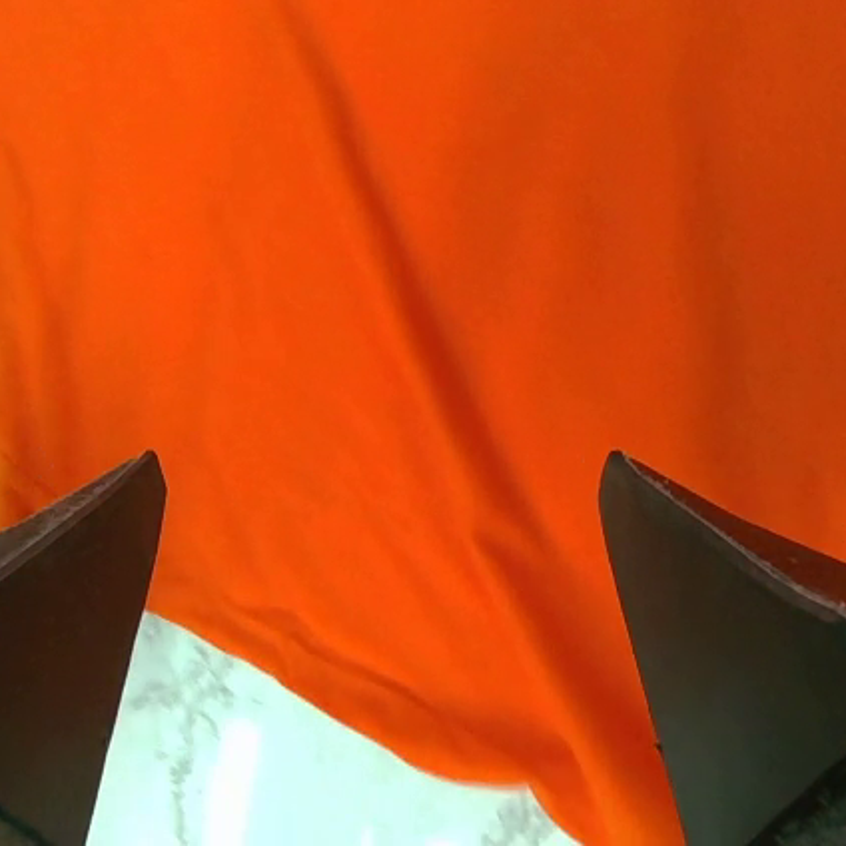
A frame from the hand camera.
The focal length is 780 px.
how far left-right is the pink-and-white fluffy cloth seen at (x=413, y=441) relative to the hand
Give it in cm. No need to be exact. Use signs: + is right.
can't see any pink-and-white fluffy cloth
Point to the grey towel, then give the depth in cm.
no grey towel visible
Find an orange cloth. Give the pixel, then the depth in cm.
(x=513, y=248), 28 centimetres
